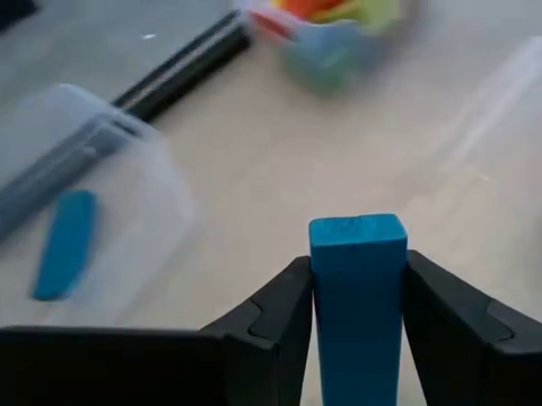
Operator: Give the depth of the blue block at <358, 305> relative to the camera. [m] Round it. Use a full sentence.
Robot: The blue block at <358, 305> sits 0.09 m from the camera.
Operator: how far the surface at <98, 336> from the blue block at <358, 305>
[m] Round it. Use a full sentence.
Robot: In the real scene, the surface at <98, 336> and the blue block at <358, 305> are separated by 0.07 m, point to point.
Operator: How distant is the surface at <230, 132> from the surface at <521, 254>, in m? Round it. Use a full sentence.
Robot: Between the surface at <521, 254> and the surface at <230, 132>, the distance is 0.25 m.
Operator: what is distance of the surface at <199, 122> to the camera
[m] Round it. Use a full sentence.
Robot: The camera sees the surface at <199, 122> at a depth of 0.35 m.
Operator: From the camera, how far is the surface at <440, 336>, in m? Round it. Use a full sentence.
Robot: Along the camera's viewing axis, the surface at <440, 336> is 0.07 m out.
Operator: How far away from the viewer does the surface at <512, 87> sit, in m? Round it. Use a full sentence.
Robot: In this image, the depth of the surface at <512, 87> is roughly 0.29 m.
